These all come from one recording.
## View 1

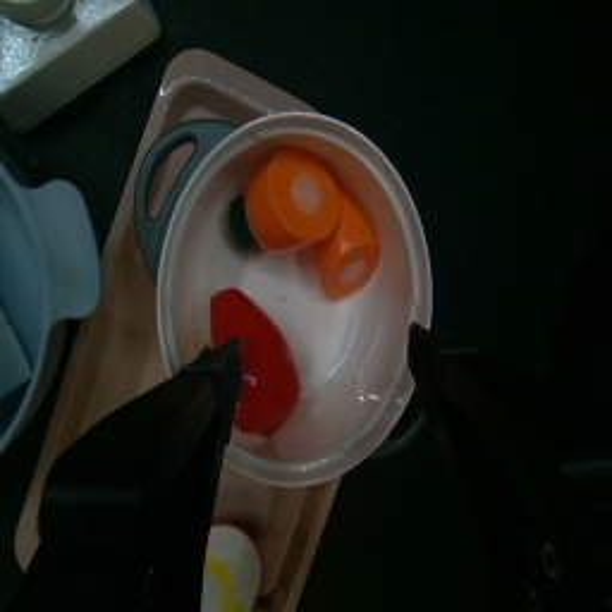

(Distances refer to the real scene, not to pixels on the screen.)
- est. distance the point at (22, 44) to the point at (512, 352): 29.5 centimetres
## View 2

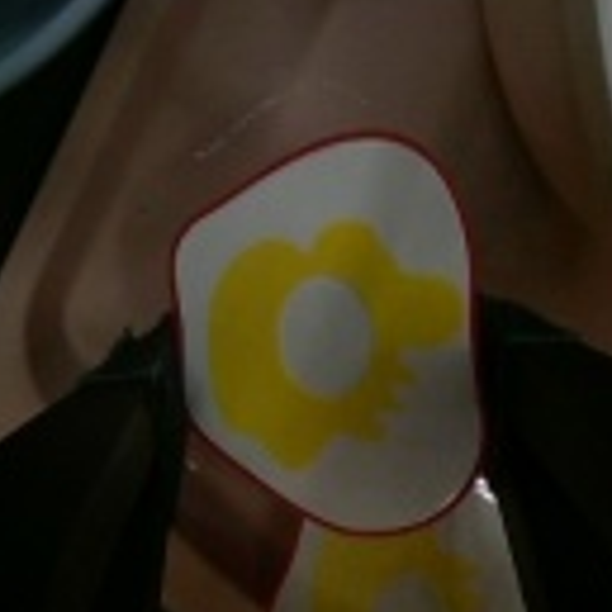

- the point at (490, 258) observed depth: 15.6 centimetres
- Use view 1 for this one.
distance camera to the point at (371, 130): 22.2 centimetres
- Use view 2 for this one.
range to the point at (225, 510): 15.6 centimetres
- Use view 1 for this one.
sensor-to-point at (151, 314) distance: 19.2 centimetres
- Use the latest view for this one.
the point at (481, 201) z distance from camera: 15.3 centimetres
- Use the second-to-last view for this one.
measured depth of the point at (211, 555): 18.6 centimetres
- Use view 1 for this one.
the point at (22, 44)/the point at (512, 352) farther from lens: The point at (512, 352)
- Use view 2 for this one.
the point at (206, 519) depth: 15.6 centimetres
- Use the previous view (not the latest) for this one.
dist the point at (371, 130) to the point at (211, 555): 19.5 centimetres
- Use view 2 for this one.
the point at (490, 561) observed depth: 14.5 centimetres
